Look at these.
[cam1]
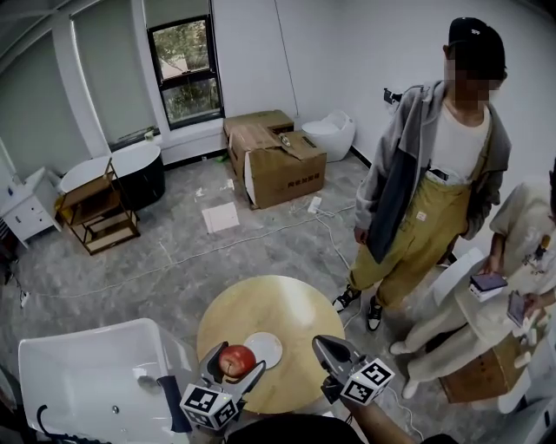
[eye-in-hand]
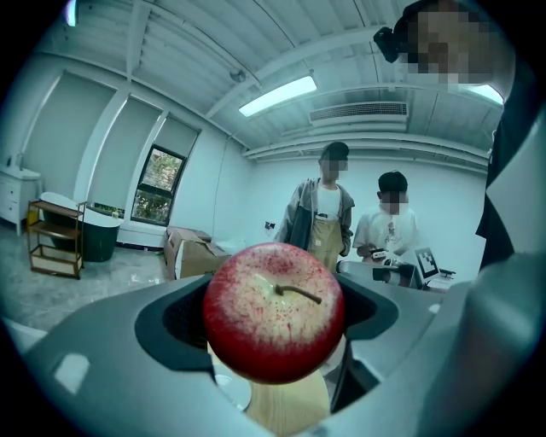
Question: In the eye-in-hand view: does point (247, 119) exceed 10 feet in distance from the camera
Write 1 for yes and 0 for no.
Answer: 0

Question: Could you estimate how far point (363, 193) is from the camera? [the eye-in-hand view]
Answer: 5.7 feet

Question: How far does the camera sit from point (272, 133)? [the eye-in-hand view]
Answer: 7.9 feet

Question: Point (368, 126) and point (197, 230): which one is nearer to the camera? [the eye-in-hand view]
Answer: point (368, 126)

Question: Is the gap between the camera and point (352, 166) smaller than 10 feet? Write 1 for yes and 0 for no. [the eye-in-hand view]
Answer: 1

